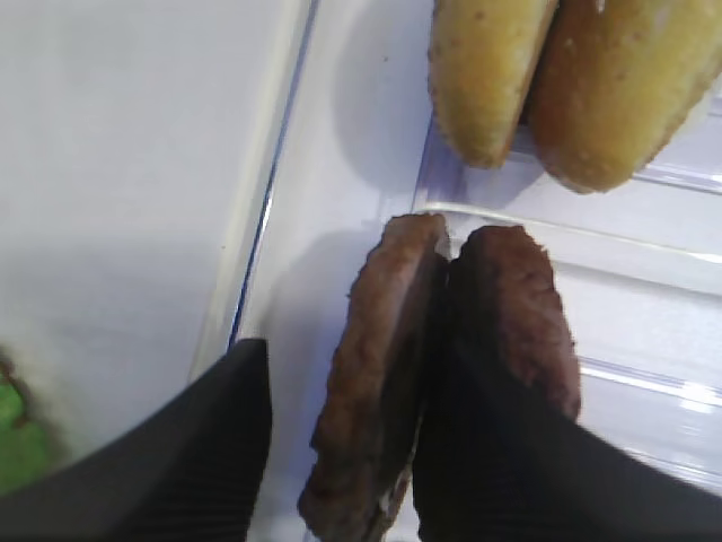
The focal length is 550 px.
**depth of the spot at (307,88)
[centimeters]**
It's roughly 22.0 cm from the lens.

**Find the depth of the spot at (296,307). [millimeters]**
Estimated at 213 mm.

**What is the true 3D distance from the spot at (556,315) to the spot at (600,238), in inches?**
4.2 in or so.

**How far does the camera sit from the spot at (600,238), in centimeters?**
That's 20.2 cm.

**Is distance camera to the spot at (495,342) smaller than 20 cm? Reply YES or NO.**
YES.

